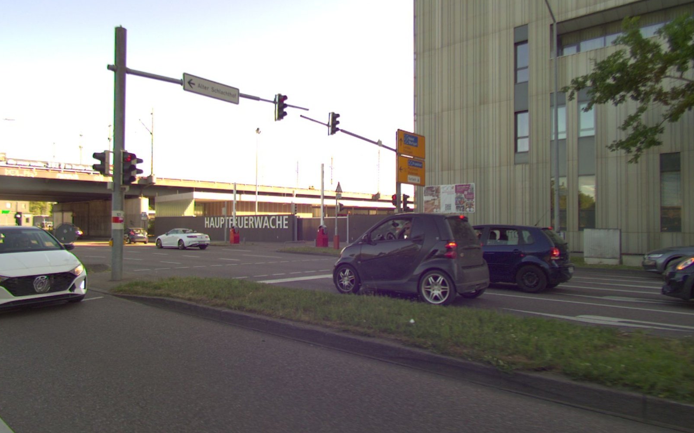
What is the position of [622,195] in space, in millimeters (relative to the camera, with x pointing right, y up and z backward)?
(13576, 1013, -22476)

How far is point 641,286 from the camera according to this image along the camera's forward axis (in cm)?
1083

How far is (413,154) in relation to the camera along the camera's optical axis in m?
22.2

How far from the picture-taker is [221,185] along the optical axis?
190ft

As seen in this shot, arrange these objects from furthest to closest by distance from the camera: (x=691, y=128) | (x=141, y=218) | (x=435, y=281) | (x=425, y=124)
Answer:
(x=141, y=218) → (x=425, y=124) → (x=691, y=128) → (x=435, y=281)

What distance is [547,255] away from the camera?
9129 millimetres

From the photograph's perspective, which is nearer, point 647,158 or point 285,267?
point 285,267

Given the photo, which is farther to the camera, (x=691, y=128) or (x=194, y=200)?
(x=194, y=200)

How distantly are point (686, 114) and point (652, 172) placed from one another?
2.80 meters

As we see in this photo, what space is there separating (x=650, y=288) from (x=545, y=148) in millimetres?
15852

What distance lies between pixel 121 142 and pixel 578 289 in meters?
11.2

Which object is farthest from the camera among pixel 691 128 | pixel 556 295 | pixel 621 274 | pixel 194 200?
pixel 194 200

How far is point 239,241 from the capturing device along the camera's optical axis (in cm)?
3459

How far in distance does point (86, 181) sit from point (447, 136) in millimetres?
39380

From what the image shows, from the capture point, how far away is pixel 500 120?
26.0m

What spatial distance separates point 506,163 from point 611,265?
10906mm

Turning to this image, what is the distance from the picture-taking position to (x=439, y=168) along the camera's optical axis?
2832 cm

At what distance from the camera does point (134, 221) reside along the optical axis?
51.3 metres

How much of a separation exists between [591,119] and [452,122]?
745 centimetres

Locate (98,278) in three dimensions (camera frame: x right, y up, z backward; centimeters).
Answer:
(-634, -155, -1059)

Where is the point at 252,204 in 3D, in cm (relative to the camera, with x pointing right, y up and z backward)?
(-1167, 147, -5233)

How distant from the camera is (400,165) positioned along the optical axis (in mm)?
21380

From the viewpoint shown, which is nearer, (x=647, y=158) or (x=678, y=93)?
(x=678, y=93)
